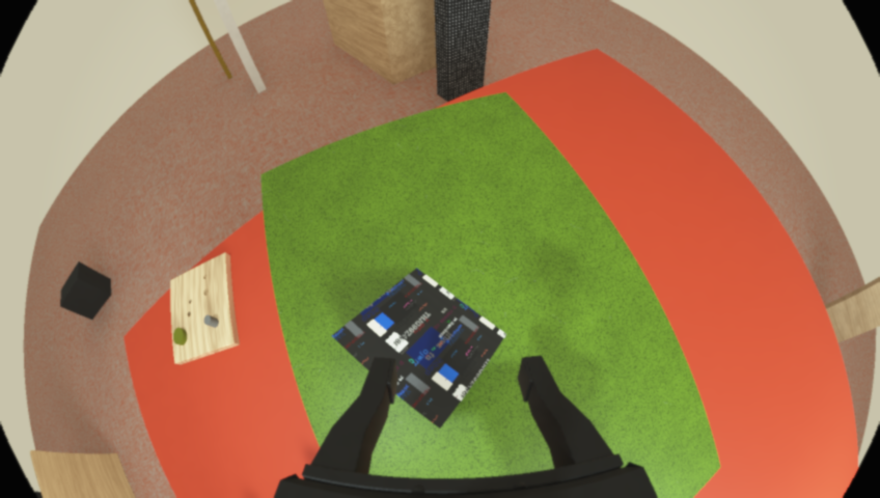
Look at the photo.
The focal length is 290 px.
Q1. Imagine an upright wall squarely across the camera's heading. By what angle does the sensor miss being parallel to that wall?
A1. Roughly 66 degrees

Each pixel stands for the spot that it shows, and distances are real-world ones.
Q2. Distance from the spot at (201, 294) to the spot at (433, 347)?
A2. Roughly 30 centimetres

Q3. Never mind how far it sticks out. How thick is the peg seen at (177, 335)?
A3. Roughly 2 centimetres

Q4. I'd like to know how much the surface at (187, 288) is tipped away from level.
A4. Roughly 0 degrees

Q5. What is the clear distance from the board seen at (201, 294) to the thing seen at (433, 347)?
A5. Roughly 14 centimetres

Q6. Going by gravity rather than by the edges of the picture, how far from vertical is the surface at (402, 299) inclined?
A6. Roughly 62 degrees

